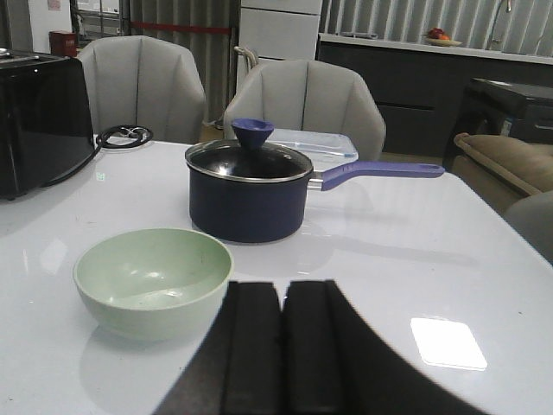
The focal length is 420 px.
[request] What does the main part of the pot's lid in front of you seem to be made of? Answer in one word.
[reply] Glass
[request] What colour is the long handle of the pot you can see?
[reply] The pot's handle is purplish blue.
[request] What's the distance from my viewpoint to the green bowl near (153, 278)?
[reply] 46 centimetres.
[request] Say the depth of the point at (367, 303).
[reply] 45 centimetres.
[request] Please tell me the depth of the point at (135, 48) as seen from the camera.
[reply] 142 centimetres.
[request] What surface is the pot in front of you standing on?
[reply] A white table
